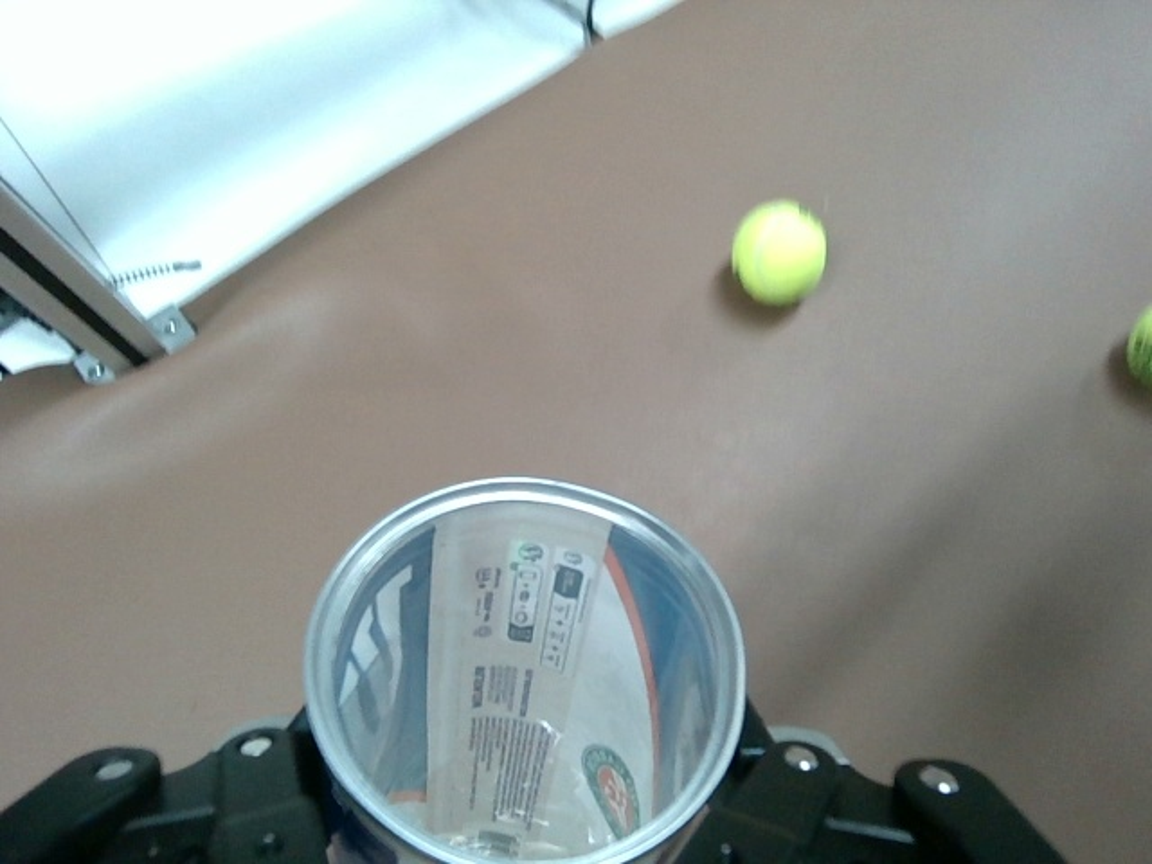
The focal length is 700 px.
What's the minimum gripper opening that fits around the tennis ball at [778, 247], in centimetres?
6.5 cm.
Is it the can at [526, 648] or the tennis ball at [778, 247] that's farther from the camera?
The tennis ball.
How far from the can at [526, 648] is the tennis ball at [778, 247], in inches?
15.9 in.
